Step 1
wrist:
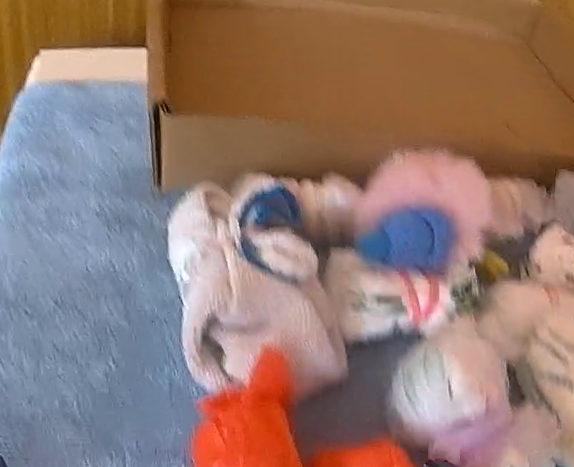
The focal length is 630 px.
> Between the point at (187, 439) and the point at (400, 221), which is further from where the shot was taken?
The point at (400, 221)
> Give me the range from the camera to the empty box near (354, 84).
Approximately 38.8 cm
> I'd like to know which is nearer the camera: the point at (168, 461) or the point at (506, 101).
The point at (168, 461)
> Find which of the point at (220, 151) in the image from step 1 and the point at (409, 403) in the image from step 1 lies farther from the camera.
The point at (220, 151) in the image from step 1
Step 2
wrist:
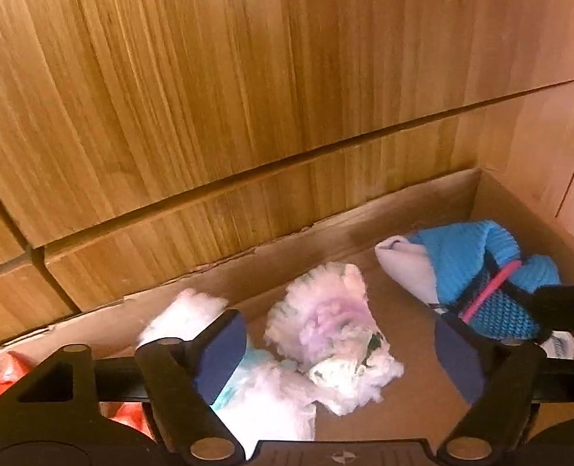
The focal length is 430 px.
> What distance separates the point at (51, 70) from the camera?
Approximately 12.9 cm
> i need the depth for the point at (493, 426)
Approximately 6.1 cm
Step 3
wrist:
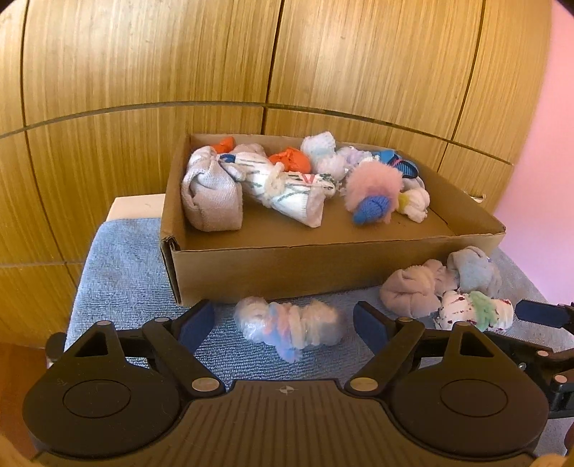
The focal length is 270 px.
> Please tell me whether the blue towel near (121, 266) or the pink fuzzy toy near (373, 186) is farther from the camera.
The pink fuzzy toy
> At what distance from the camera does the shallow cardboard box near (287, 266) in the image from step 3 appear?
Approximately 14.4 cm
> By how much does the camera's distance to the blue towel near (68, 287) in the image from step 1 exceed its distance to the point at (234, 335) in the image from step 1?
Approximately 4.0 cm
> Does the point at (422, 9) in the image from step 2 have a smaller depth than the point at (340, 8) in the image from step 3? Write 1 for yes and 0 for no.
1
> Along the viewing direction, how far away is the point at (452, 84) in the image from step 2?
Approximately 19.2 cm
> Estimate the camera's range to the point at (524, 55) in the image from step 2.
Approximately 19.2 cm
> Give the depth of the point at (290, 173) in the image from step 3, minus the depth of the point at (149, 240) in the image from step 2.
7.3 cm
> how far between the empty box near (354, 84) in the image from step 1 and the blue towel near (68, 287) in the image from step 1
Approximately 22.6 cm
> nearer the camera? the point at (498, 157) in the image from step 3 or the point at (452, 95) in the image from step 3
The point at (452, 95) in the image from step 3
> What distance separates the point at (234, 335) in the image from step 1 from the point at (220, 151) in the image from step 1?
Approximately 10.2 cm
